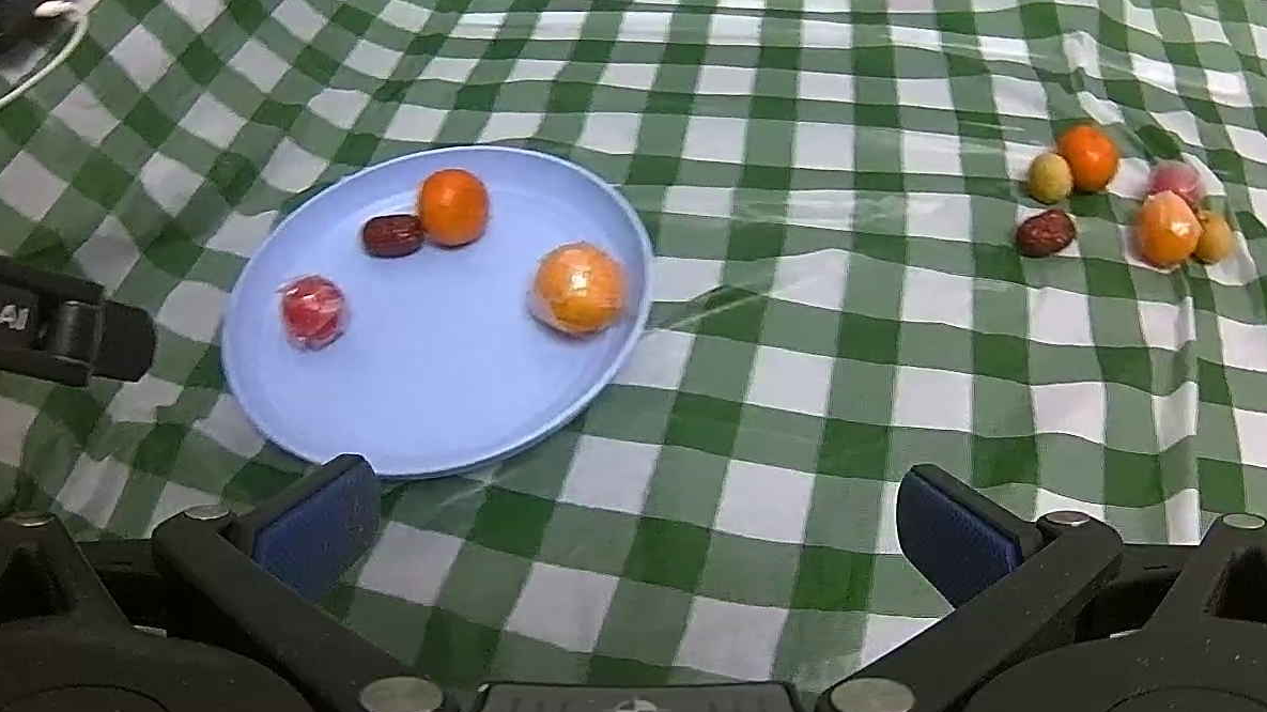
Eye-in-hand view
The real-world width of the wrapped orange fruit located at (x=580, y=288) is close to 4.2 centimetres.
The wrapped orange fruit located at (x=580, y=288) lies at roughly 33.0 centimetres from the camera.
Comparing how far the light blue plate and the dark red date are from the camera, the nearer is the light blue plate.
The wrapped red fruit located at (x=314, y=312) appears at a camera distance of 33.6 centimetres.
